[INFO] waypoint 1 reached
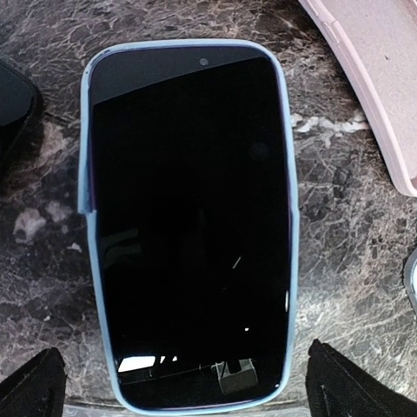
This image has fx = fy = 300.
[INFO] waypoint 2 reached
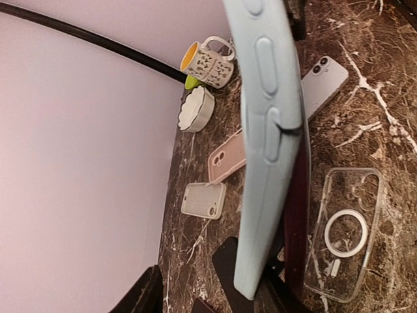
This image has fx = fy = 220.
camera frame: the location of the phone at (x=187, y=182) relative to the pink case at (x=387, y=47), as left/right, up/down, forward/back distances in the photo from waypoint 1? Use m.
Left 0.098 m, down 0.069 m and back 0.003 m
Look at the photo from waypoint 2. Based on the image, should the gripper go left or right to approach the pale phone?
Right
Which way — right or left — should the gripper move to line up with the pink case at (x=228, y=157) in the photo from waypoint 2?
Right
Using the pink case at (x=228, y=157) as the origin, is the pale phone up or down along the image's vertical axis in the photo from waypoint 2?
Up
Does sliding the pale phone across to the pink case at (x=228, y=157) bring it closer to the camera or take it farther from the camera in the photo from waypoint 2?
Farther
